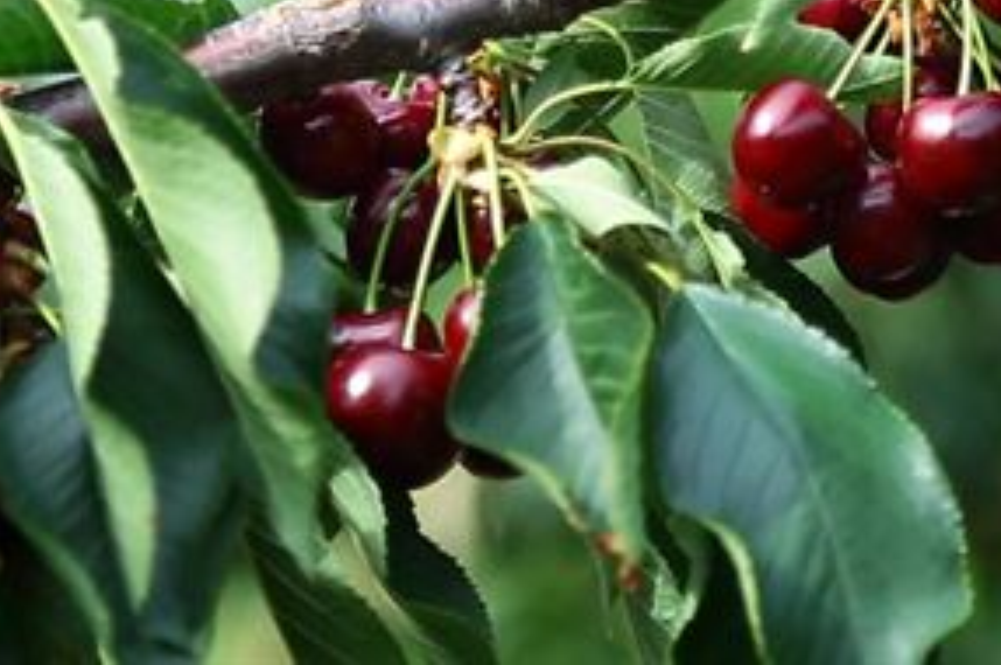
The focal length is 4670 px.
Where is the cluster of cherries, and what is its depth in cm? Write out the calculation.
Position in the image: (390, 264)
Opposite edges: (358, 82), (425, 484)
Size in the image = √((425 - 358)² + (484 - 82)²) = 408 px
Real size ≈ 7.5 cm
Distance = focal length × real size / size in the image = 4670 × 7.5 / 408 = 85.8 cm
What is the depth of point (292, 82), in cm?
84.6
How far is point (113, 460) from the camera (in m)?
0.742
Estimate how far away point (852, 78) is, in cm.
86.0
